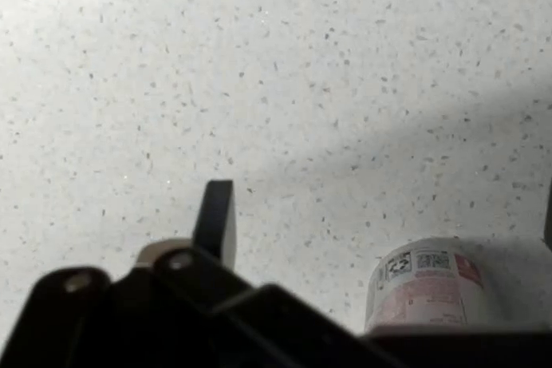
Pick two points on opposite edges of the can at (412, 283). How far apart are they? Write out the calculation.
Physical span: about 4.5 cm
Edges: (368, 286), (483, 280)
Span in pixels = sqrt((483 - 368)^2 + (286 - 280)^2) = 115 px
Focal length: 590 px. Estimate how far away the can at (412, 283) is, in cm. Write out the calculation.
Depth = focal length * physical span / span in pixels = 590 * 4.5 / 115 = 23.1 cm
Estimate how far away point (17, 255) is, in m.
0.30
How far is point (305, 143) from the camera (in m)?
0.26
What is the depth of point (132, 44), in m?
0.27
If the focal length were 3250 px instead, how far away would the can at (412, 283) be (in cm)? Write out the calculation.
Depth = focal length * physical span / span in pixels = 3250 * 4.5 / 115 = 127.2 cm
